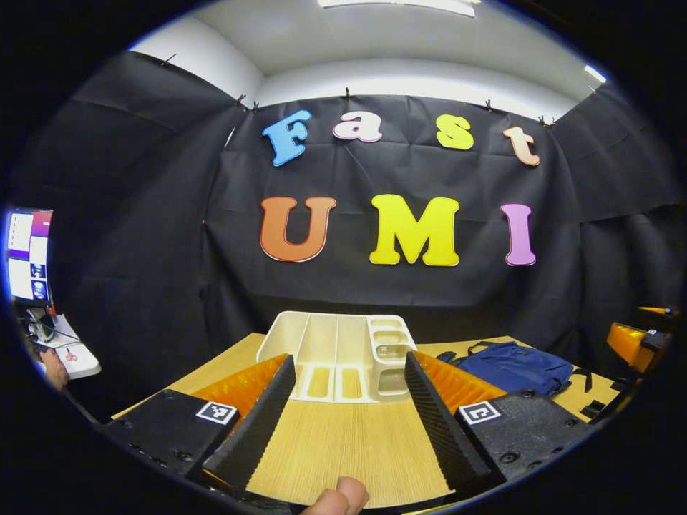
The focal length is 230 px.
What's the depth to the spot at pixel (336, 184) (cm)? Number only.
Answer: 87.8
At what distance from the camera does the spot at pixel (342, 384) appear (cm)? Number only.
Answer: 46.5
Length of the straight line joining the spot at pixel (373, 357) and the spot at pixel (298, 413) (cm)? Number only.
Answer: 20.3
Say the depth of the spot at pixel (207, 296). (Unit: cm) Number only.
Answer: 82.7
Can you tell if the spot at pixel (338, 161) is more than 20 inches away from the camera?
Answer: yep
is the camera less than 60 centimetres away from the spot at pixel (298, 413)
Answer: yep
